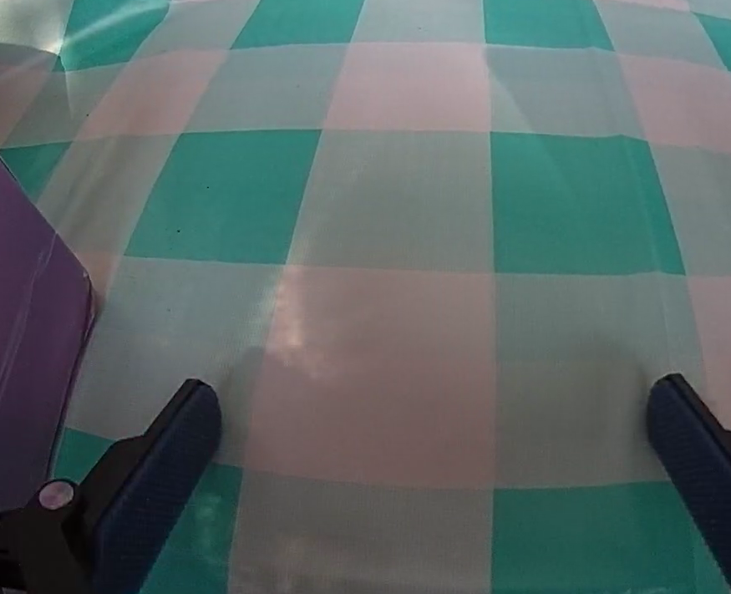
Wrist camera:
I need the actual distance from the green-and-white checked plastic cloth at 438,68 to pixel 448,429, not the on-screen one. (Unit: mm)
Approx. 136 millimetres
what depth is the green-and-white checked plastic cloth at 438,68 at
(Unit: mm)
Approx. 183 millimetres
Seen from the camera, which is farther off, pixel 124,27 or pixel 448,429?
Pixel 124,27
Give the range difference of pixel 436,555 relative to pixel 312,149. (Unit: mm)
Approx. -66 millimetres
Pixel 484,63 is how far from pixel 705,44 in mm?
Approx. 116 millimetres
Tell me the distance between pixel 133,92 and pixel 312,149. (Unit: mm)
Approx. 103 millimetres
